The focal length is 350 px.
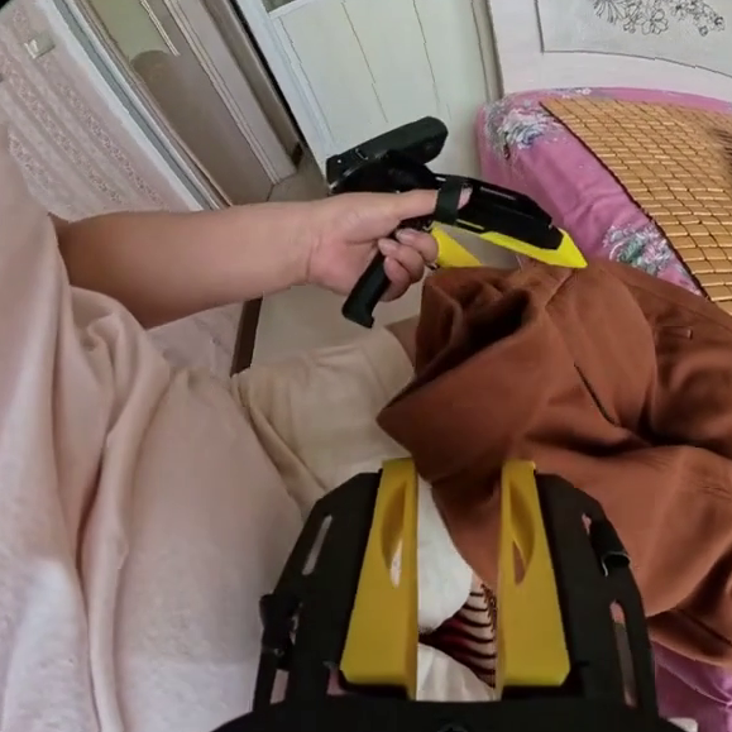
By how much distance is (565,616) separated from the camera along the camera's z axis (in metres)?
0.049

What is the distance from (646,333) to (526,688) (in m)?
0.297

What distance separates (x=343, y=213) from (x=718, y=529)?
33.4 centimetres

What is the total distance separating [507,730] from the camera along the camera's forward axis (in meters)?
0.029

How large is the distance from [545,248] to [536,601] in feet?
0.834

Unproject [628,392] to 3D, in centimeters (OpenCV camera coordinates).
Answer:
(19.9, 1.0, 22.2)

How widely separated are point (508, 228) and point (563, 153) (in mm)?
443

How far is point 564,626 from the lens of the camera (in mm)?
48

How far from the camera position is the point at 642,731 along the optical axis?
0.021 meters

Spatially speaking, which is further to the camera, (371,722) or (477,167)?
(477,167)

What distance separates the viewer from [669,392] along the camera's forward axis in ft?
0.716

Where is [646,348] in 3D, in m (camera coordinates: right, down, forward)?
(0.222, -0.028, 0.229)

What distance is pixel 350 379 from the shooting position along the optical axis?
27.9 cm

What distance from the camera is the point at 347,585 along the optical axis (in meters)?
0.068

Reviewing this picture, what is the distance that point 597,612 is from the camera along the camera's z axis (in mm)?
48

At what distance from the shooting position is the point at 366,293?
0.267 m

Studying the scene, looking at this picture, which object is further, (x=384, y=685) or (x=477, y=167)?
(x=477, y=167)

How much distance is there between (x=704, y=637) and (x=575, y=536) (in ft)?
0.682

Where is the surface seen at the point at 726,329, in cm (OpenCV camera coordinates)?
(31.3, -5.9, 21.2)
